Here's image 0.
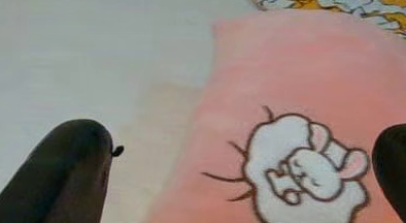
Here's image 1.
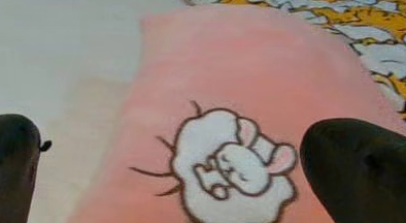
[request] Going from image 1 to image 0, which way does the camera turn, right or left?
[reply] left
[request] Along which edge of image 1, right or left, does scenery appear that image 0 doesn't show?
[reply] right
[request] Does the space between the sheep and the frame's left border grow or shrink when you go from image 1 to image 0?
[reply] grow
